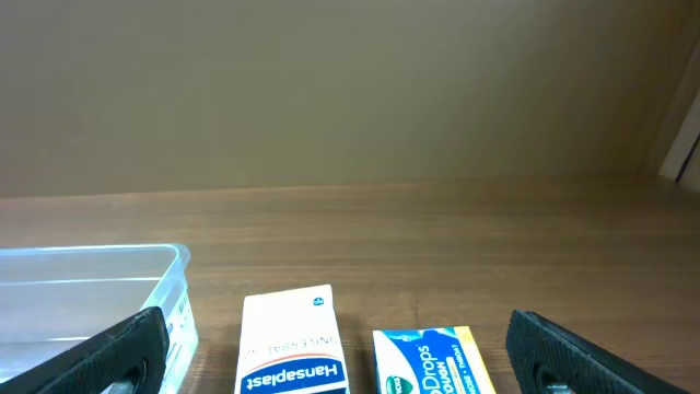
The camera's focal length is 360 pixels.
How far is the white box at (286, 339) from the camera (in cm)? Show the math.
Real size ~ 7.9 cm
Edges: (241, 339), (339, 339)
Size in the image = 339 - 241 = 98 px
Distance from the camera = focal length * real size / size in the image = 360 * 7.9 / 98 = 29.0 cm
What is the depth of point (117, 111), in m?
0.581
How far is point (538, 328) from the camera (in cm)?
8.2
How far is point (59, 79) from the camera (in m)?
0.560
